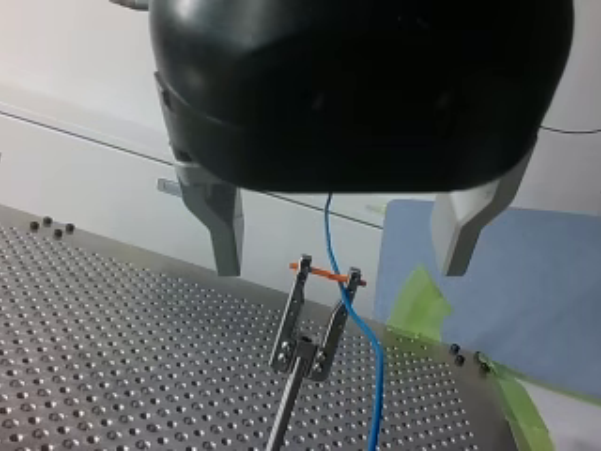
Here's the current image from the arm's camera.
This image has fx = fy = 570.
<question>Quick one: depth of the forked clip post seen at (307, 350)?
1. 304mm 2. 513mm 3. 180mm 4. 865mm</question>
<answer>1</answer>
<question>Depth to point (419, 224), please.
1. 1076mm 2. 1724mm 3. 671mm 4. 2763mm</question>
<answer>1</answer>
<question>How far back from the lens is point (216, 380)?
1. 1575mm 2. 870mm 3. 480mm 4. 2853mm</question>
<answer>3</answer>
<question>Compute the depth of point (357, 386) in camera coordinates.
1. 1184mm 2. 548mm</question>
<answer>2</answer>
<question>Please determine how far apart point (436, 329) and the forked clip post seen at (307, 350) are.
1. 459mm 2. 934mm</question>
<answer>1</answer>
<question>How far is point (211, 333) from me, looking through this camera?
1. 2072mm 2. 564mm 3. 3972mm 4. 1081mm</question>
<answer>2</answer>
